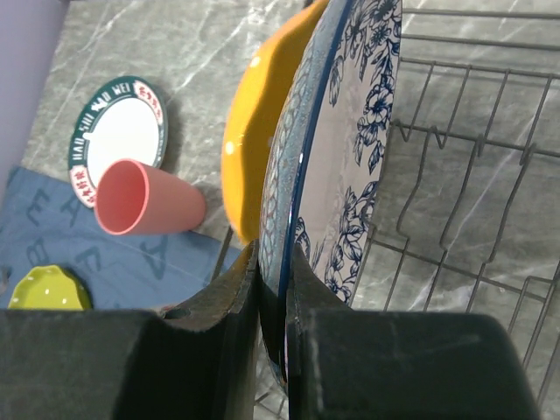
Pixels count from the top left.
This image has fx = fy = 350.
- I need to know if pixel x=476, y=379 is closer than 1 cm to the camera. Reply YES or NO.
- NO.
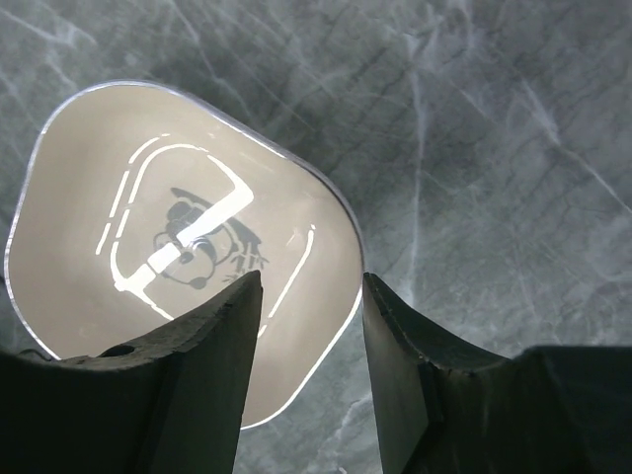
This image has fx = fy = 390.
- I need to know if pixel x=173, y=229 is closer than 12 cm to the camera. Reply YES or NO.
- NO.
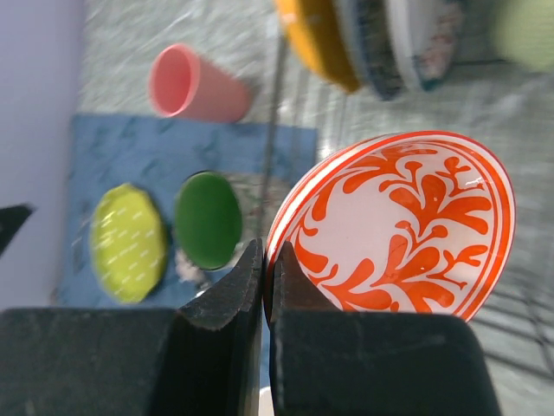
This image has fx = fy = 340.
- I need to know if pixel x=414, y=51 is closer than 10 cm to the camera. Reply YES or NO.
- NO.
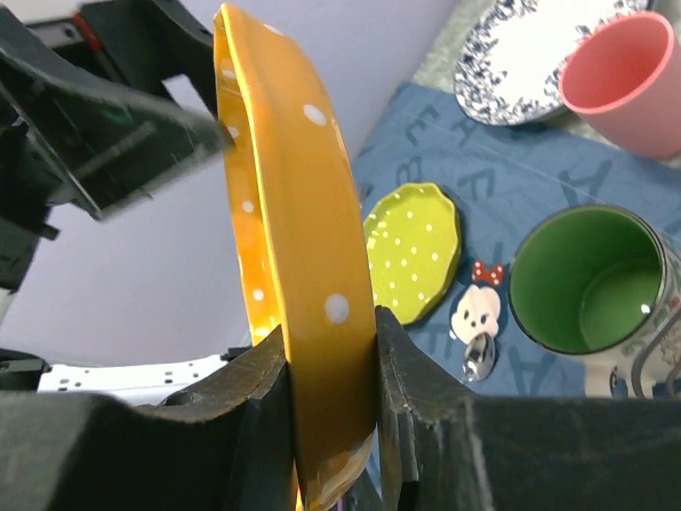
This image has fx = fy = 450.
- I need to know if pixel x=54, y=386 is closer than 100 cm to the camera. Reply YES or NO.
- YES.
